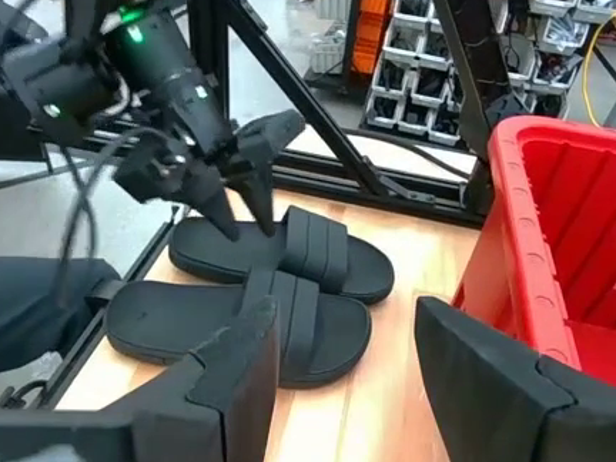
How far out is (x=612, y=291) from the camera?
0.444 m

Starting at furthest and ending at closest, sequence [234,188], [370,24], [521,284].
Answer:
1. [370,24]
2. [234,188]
3. [521,284]

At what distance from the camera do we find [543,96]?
2036 millimetres

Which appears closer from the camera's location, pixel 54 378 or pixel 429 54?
pixel 54 378

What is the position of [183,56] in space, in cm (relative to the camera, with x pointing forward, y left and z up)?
(35.7, 9.7, 13.5)

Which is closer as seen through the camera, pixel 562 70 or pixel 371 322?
pixel 371 322

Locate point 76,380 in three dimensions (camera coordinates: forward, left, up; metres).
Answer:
(0.383, 0.195, -0.126)

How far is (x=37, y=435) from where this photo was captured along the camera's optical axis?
1.35 inches

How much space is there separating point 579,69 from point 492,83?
71.69 inches

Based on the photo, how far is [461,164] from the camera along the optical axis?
659 millimetres

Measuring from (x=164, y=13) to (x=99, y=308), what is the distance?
0.281 metres

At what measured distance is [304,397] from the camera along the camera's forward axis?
0.390 m

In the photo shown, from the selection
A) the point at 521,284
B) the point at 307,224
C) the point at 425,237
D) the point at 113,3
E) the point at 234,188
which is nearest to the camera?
the point at 521,284

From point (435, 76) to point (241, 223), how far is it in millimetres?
1839

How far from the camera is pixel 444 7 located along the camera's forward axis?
0.407 m

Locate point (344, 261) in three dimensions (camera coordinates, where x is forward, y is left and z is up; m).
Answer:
(0.457, -0.036, -0.030)

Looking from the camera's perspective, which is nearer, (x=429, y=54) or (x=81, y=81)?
(x=81, y=81)

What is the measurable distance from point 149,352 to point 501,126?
13.74 inches

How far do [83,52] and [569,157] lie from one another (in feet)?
1.276

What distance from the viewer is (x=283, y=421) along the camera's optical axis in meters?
0.370

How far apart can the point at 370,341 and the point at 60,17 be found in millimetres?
377

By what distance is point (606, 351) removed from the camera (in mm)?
449

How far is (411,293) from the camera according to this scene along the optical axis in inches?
19.51
